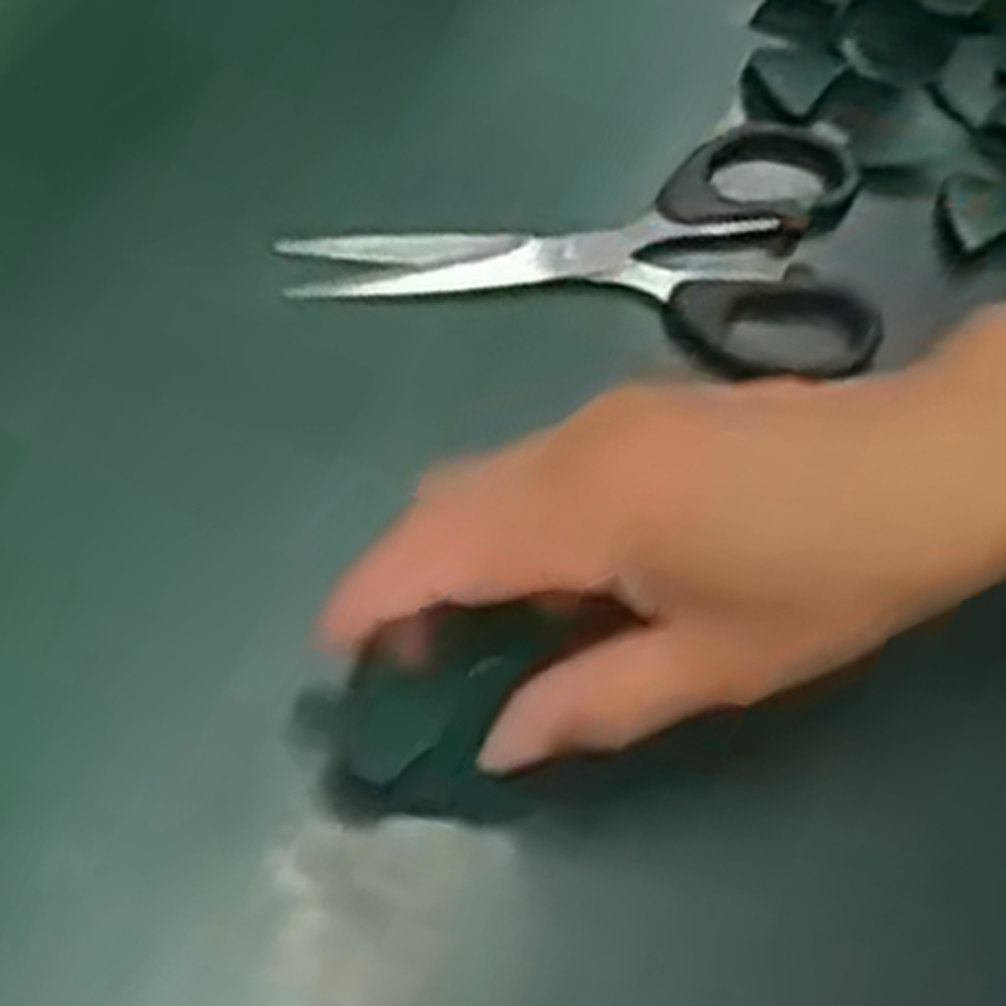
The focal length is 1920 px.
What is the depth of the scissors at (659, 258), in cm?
50.4
